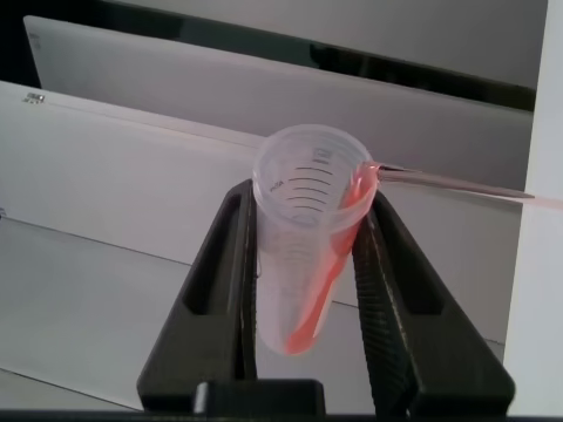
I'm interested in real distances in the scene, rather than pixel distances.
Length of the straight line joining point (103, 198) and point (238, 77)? 47.5 centimeters
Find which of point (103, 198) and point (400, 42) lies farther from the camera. point (400, 42)
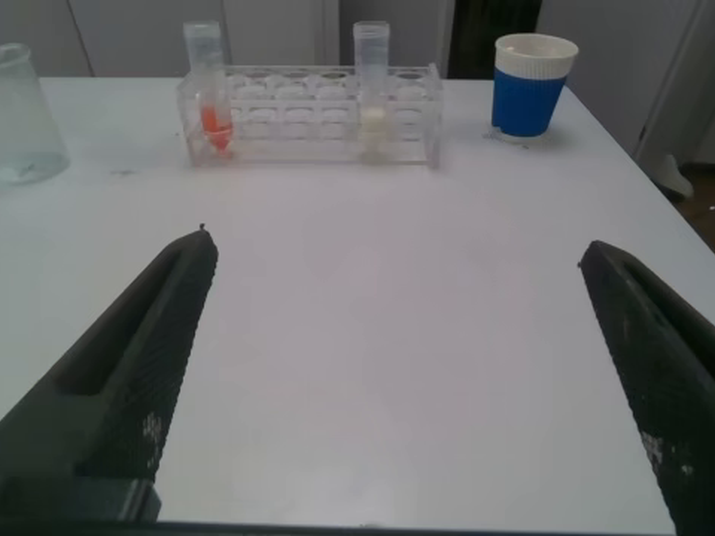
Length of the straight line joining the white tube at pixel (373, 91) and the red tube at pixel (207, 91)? 15.0 centimeters
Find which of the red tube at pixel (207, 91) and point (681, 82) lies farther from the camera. point (681, 82)
